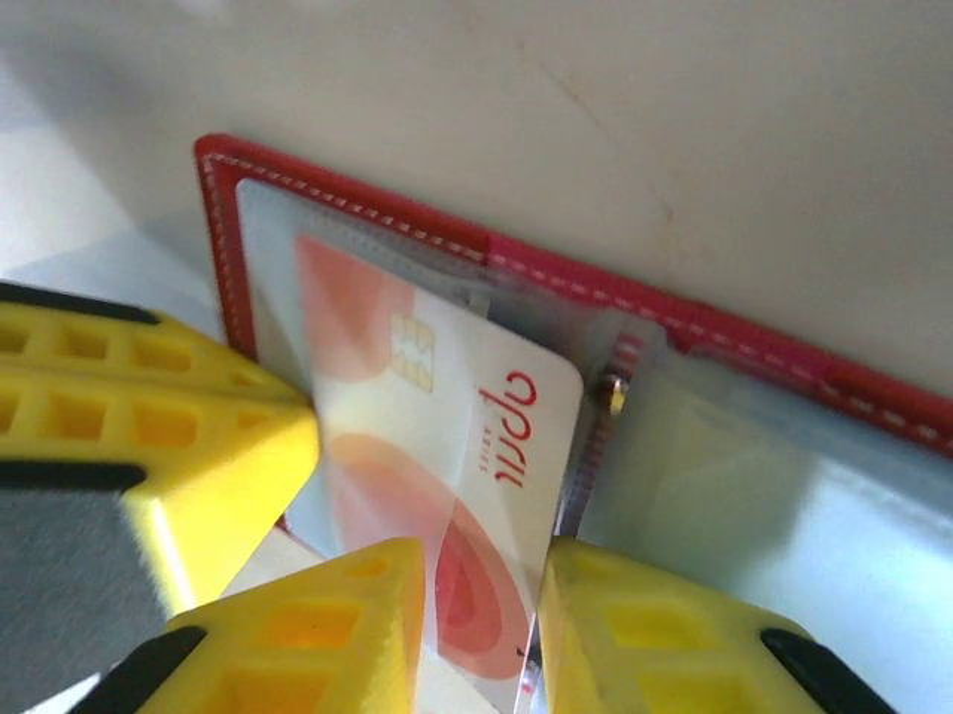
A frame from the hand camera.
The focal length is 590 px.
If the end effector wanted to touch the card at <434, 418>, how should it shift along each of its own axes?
left 0.8 centimetres, up 2.3 centimetres, forward 0.8 centimetres
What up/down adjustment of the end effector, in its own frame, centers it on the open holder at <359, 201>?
up 5.4 centimetres
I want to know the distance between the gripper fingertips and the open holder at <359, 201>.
6.0 centimetres
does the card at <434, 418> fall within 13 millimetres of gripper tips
nope
